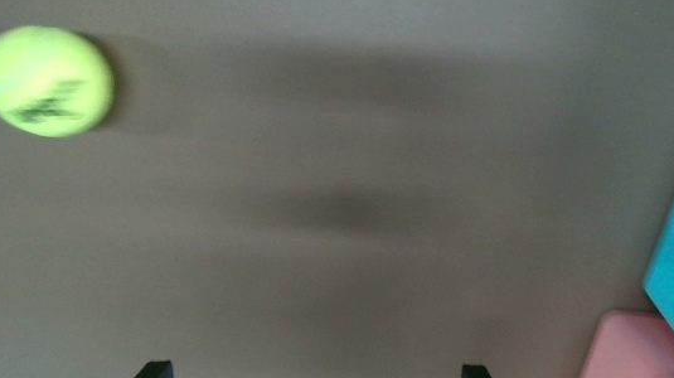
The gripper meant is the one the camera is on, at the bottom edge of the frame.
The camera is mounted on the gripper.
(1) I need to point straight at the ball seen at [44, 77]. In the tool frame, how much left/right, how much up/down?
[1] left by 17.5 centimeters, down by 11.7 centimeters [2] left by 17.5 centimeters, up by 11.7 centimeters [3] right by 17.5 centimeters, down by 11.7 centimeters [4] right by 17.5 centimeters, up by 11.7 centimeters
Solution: 2
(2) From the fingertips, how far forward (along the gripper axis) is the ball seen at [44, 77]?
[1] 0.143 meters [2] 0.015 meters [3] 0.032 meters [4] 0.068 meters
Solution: 1
